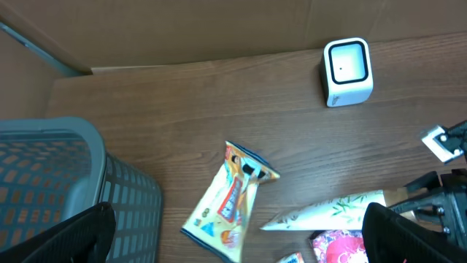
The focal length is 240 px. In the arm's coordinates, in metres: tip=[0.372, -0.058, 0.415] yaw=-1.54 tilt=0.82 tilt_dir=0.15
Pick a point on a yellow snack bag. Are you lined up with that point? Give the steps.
Yellow snack bag: at (216, 223)
Where the gripper would land if it went straight down: (260, 218)
Error right in the picture ≈ -0.087 m
Error up in the picture ≈ -0.009 m
Picture right, in the arm's axes = (cos(yaw), sin(yaw)) = (cos(-1.54), sin(-1.54)) = (0.031, -1.000)
Picture up, in the arm's axes = (-sin(yaw), cos(yaw)) = (1.000, 0.031)
Move = error right × picture right + error up × picture up = -0.087 × (0.031, -1.000) + (-0.009) × (1.000, 0.031) = (-0.012, 0.087) m
New position = tip + move = (0.372, -0.058) + (-0.012, 0.087) = (0.360, 0.029) m
Distance to move = √((-0.012)² + 0.087²) = 0.088 m
Lined up (within 0.02 m)? 0.088 ≥ 0.02, so no
